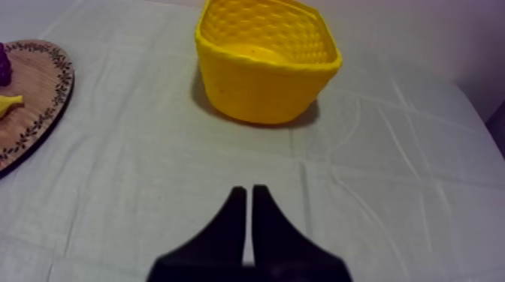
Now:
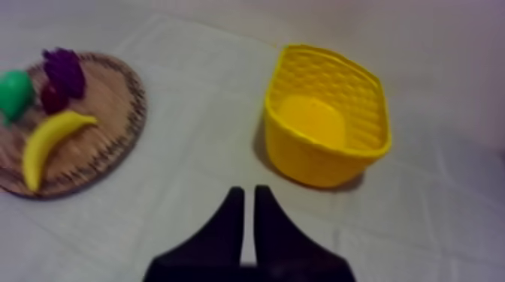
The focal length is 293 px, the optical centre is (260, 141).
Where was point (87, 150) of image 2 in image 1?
[14, 130]
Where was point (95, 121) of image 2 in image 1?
[21, 99]
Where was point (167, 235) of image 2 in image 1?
[106, 202]
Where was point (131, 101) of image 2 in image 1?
[58, 74]
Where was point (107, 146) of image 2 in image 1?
[35, 121]
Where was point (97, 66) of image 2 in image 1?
[22, 52]
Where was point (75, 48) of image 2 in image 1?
[1, 41]
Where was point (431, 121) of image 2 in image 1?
[380, 59]
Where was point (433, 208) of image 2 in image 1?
[404, 136]
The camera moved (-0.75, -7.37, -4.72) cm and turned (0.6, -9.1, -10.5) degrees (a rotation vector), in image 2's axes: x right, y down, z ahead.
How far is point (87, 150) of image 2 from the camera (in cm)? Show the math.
In image 1: (14, 130)
Lens distortion: too large to triangulate
Depth by eye ≈ 35.5 cm
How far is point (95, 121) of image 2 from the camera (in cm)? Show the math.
In image 1: (21, 99)
Lens distortion: too large to triangulate
Depth by eye ≈ 37.8 cm
